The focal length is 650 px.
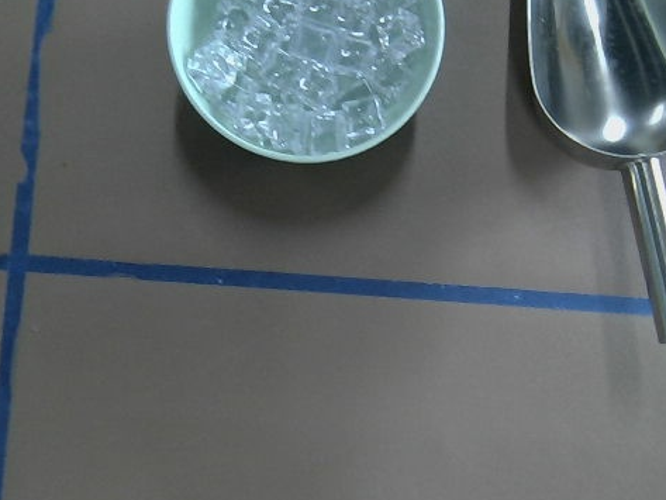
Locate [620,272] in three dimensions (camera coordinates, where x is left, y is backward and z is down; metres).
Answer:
(-0.166, -0.370, 0.013)

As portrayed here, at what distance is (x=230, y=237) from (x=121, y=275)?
0.064 meters

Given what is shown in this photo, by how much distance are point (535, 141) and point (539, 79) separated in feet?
0.146

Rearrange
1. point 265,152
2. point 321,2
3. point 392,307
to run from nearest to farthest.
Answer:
point 265,152, point 321,2, point 392,307

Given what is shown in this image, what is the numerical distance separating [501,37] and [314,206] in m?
0.147

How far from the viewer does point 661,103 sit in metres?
0.350

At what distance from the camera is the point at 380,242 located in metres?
0.372

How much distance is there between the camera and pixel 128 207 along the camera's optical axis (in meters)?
0.374

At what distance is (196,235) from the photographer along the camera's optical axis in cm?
37.2

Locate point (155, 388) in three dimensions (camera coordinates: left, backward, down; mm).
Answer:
(99, -367, 77)

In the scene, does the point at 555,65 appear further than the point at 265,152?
Yes

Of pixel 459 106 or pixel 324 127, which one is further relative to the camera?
pixel 459 106

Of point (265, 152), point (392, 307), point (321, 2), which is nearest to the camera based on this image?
point (265, 152)

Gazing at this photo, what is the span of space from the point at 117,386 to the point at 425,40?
0.250 meters

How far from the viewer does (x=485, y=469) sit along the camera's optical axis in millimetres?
363

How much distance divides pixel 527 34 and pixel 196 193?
21.3 centimetres

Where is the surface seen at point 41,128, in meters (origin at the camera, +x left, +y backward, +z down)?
(0.164, -0.377, -0.068)

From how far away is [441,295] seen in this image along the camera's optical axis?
0.370 meters

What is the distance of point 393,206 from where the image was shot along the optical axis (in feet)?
1.224

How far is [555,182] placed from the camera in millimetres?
374

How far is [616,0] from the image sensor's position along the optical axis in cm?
35.7

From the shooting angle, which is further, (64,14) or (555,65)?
(64,14)

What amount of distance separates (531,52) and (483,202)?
0.084m
